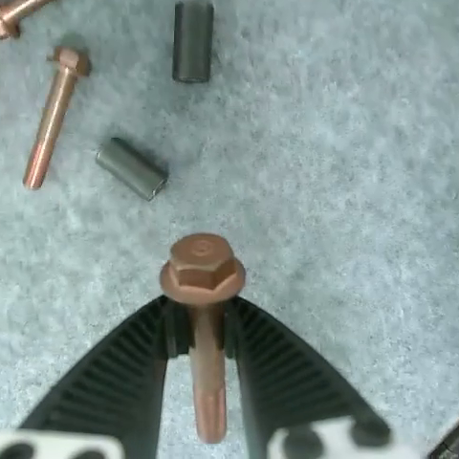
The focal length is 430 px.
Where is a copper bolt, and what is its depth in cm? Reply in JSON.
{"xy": [74, 64], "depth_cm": 20.7}
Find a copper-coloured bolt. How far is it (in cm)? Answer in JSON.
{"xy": [0, 19], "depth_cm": 20.5}
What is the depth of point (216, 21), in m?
0.213
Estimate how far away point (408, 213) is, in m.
0.228
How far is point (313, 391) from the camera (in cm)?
8.8
